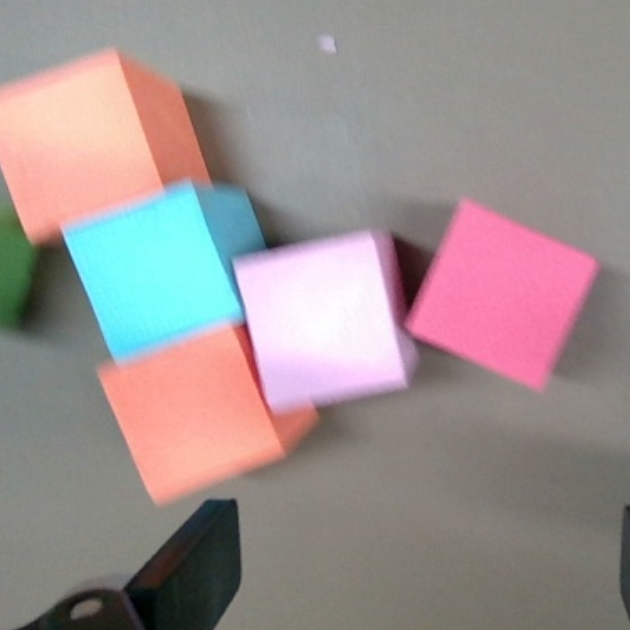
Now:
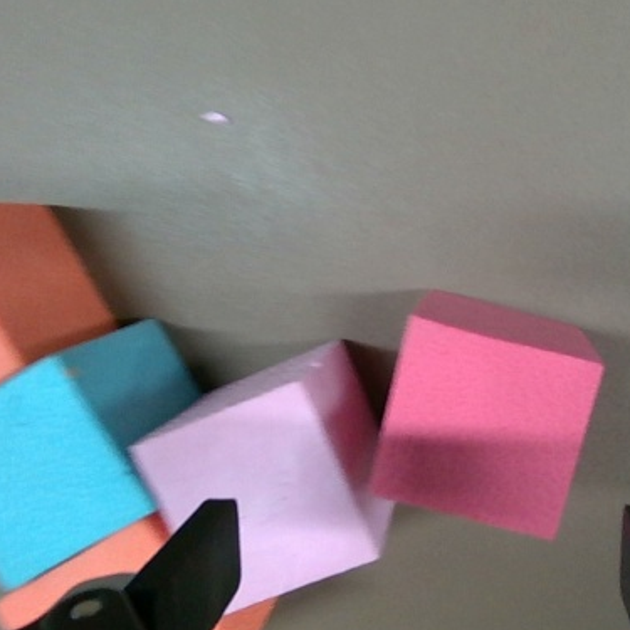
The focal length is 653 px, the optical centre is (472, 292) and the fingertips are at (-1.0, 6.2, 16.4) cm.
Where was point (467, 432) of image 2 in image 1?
[488, 295]
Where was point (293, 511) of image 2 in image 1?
[347, 337]
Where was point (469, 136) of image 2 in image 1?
[518, 95]
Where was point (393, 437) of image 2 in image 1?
[433, 292]
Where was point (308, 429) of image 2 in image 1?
[371, 274]
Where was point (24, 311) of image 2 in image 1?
[162, 154]
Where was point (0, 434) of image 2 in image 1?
[134, 238]
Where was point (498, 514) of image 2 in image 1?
[500, 361]
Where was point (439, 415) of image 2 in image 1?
[470, 279]
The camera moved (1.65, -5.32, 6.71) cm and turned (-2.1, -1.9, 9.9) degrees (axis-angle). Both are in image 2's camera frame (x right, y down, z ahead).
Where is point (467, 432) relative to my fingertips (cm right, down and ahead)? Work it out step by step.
Match in image 1: (488, 295)
Lens distortion: small
Without the rotation = (488, 295) rotated by (2.1, 1.9, -9.9) degrees = (508, 266)
Disparity in y = 266 − 432 = -166 px
Pixels from centre = 266 − 292 = -26 px
Depth = (focal length × move down − pixels from centre × move ahead) / disparity = (653 × (-5.32) − (-26) × 6.71) / (-166) = (-3473.96 − (-174.46)) / (-166) = -3299.5 / (-166) = 19.9 cm
Right of the camera = (x − centre x) × depth / focal length = (467 − 472) × 19.9 / 653 = -0.2 cm
Down from the camera = (y − centre y) × depth / focal length = (432 − 292) × 19.9 / 653 = 4.3 cm
Offset = (right, down, depth) − fingertips = (-0.2, 4.3, 19.9) − (-1.0, 6.2, 16.4) = (0.8, -1.9, 3.5) cm
Between the fingers? no
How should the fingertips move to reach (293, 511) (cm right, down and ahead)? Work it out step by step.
Match in image 1: (347, 337)
Lens distortion: small
Without the rotation = (347, 337) rotated by (2.1, 1.9, -9.9) degrees = (377, 332)
Disparity in y = 332 − 511 = -179 px
Pixels from centre = 332 − 292 = 40 px
Depth = (focal length × move down − pixels from centre × move ahead) / disparity = (653 × (-5.32) − 40 × 6.71) / (-179) = (-3473.96 − 268.4) / (-179) = -3742.36 / (-179) = 20.9 cm
Right of the camera = (x − centre x) × depth / focal length = (293 − 472) × 20.9 / 653 = -5.7 cm
Down from the camera = (y − centre y) × depth / focal length = (511 − 292) × 20.9 / 653 = 7.0 cm
Offset = (right, down, depth) − fingertips = (-5.7, 7.0, 20.9) − (-1.0, 6.2, 16.4) = (-4.7, 0.8, 4.5) cm
Between the fingers? no
